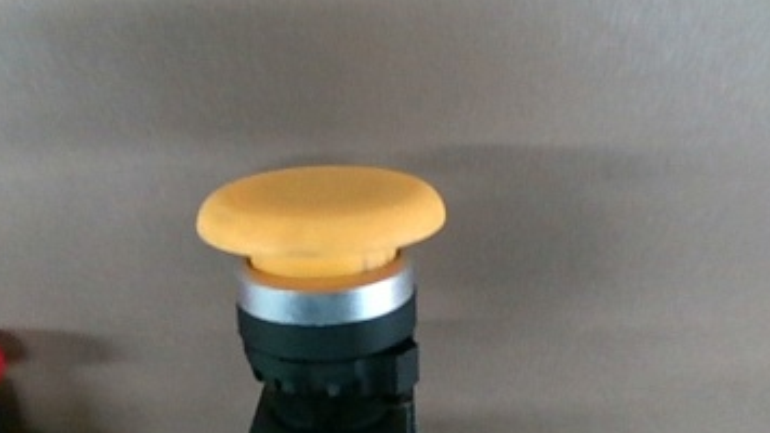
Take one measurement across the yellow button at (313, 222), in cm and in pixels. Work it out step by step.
Real size ≈ 4.3 cm
Opposite edges: (197, 222), (444, 222)
Size in the image = 444 - 197 = 247 px
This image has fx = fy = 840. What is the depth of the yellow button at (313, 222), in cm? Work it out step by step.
Depth = focal length * real size / size in the image = 840 * 4.3 / 247 = 14.6 cm
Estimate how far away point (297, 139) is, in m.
0.179
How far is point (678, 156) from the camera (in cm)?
17.4
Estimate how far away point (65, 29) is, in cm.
17.5
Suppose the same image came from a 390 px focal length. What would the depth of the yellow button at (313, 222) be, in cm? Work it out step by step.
Depth = focal length * real size / size in the image = 390 * 4.3 / 247 = 6.8 cm
